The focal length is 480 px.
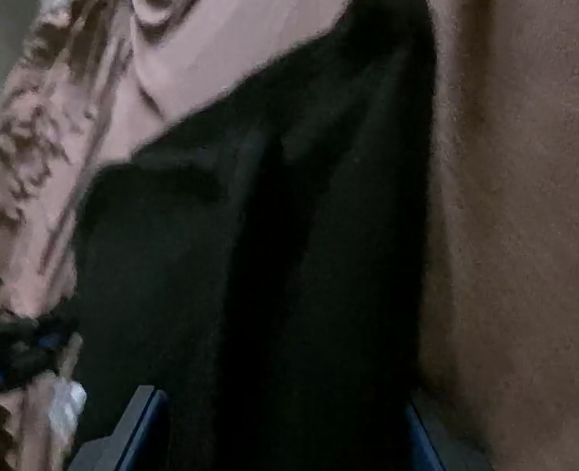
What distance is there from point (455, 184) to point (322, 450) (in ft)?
0.26

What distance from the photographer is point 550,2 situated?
0.421 ft

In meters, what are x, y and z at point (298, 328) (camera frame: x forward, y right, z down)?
(0.134, 0.002, 0.025)

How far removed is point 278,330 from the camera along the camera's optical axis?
0.14 m

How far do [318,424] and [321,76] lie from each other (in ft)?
0.42

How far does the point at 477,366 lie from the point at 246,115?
0.13 metres

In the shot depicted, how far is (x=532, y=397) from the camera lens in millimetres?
105

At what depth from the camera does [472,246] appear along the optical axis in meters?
0.13

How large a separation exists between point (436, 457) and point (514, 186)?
7.5 centimetres

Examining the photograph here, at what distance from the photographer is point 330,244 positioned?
14.1cm

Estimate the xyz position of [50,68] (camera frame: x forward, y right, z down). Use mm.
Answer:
(933, -488, -358)

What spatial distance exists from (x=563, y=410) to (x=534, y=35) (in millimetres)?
105

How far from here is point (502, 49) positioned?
139mm

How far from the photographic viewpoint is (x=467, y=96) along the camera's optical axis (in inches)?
5.60

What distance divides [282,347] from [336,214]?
0.132 feet

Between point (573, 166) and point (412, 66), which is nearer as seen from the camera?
point (573, 166)

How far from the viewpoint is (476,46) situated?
14.6 cm

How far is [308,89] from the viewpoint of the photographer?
0.19 meters

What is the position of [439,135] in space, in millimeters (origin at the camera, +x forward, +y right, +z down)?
(143, 44, -30)

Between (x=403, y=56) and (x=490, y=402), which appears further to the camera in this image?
(x=403, y=56)
